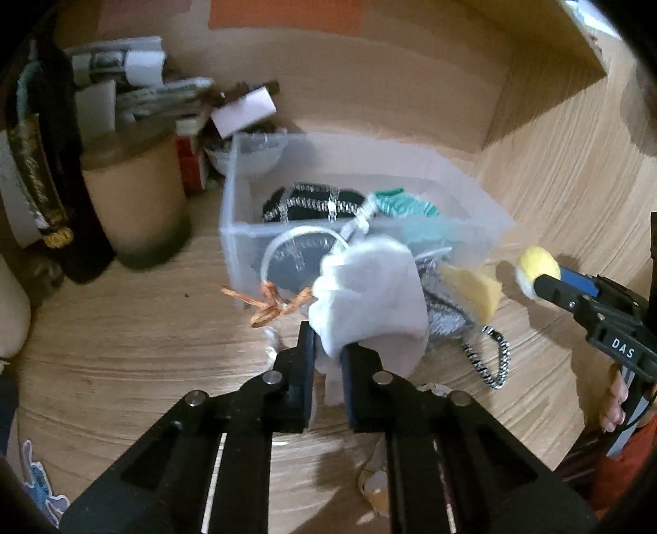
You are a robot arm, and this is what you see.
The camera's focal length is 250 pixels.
depth to the spot at pixel column 126, row 153:
11.0 centimetres
the spot at pixel column 500, row 119 camera distance:
34.4 centimetres
proximity winner the spot at pixel column 299, row 78 vs the spot at pixel column 280, row 386:
the spot at pixel column 280, row 386
straight-line distance the spot at pixel column 299, row 78 to the spot at pixel column 280, row 386:
34.8 centimetres
camera-to-spot at pixel column 323, row 319 distance:
10.0 centimetres
nearer of the spot at pixel column 273, row 358 and the spot at pixel column 515, row 136:
the spot at pixel column 273, row 358
distance from the spot at pixel column 273, row 358 to the spot at pixel column 323, row 319:
6.8 centimetres
